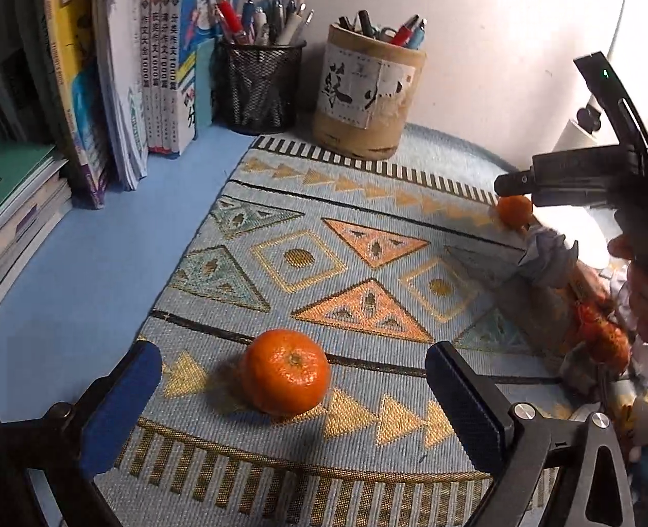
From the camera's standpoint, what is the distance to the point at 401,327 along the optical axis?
0.187 metres

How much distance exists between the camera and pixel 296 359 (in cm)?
13.0

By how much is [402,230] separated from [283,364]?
0.520 ft

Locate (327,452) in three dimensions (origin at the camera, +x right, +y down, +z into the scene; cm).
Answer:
(0.4, 9.0, 13.2)

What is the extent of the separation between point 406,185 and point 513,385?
0.201 m

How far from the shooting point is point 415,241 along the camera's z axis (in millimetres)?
241

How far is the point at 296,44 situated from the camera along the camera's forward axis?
0.255 m

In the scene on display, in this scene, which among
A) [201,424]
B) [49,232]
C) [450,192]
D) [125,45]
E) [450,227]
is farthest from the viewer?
[450,192]

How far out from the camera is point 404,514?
114mm

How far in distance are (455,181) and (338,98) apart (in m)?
0.153

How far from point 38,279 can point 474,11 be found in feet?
1.578

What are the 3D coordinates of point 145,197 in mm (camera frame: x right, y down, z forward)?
(-143, -53, 221)

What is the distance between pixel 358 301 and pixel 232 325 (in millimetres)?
77

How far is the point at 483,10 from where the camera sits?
0.237 m

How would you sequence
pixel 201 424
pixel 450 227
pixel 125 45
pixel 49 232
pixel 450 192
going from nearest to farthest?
pixel 201 424
pixel 125 45
pixel 49 232
pixel 450 227
pixel 450 192

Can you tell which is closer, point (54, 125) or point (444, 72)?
point (54, 125)

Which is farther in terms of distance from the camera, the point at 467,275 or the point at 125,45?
the point at 467,275

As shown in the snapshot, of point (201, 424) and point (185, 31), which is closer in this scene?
point (201, 424)

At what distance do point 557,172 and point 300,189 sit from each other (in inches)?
7.85

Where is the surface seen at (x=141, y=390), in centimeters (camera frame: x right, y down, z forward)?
(-5.7, 4.1, 8.3)

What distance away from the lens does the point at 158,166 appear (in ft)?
0.819

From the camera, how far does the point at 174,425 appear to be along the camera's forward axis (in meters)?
0.124

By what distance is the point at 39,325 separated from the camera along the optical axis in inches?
5.23
